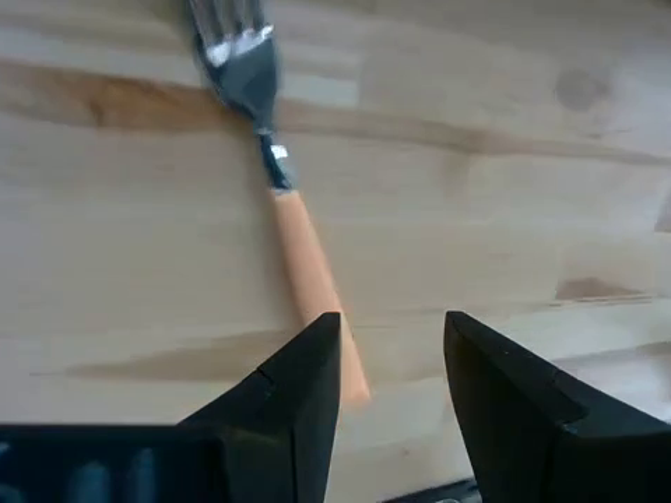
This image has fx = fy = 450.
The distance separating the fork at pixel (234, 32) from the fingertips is 10.7cm.
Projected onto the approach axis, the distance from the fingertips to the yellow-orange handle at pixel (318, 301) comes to 8.1cm.
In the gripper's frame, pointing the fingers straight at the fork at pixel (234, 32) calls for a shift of 4.9cm left and 7.3cm up.
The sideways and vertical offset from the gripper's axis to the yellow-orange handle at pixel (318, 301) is 2.7cm left and 3.0cm down.
